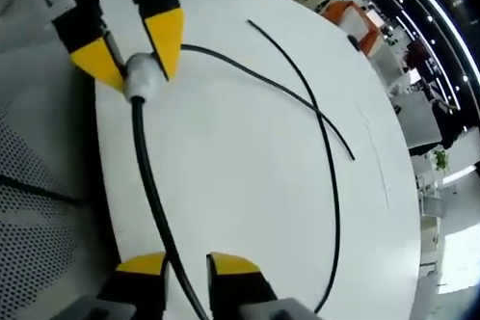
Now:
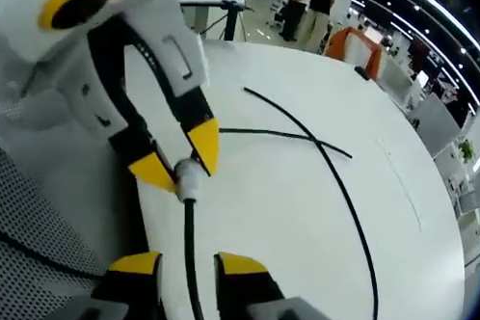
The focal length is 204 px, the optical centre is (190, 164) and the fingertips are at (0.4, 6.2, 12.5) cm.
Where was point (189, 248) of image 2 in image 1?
[141, 156]
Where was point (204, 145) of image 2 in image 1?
[163, 36]
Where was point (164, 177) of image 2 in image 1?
[111, 70]
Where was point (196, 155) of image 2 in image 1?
[154, 54]
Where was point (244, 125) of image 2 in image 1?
[221, 51]
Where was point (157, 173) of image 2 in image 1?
[104, 65]
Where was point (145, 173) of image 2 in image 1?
[90, 66]
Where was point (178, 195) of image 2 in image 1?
[126, 93]
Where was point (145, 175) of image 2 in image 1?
[90, 68]
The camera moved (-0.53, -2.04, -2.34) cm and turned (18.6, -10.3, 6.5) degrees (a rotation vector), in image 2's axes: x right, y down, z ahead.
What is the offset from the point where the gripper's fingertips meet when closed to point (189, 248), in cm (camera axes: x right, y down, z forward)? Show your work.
Match in image 1: (141, 156)
Lens distortion: too large to triangulate
Depth ≈ 11.4 cm
Right of the camera ≈ -0.1 cm
Down from the camera ≈ 5.0 cm
From the fingertips = (right, down, depth) - fingertips = (-0.1, 5.0, 11.4) - (0.4, 6.2, 12.5) = (-0.5, -1.2, -1.1) cm
Between the fingers? maybe
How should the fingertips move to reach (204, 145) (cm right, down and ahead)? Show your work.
Match in image 1: (163, 36)
Lens distortion: too large to triangulate
Depth ≈ 13.2 cm
Right of the camera = (x - centre x) * depth / focal length = (204 - 190) * 13.2 / 204 = 0.9 cm
Down from the camera = (y - centre y) * depth / focal length = (145 - 164) * 13.2 / 204 = -1.2 cm
From the fingertips = (right, down, depth) - fingertips = (0.9, -1.2, 13.2) - (0.4, 6.2, 12.5) = (0.5, -7.4, 0.7) cm
Between the fingers? no
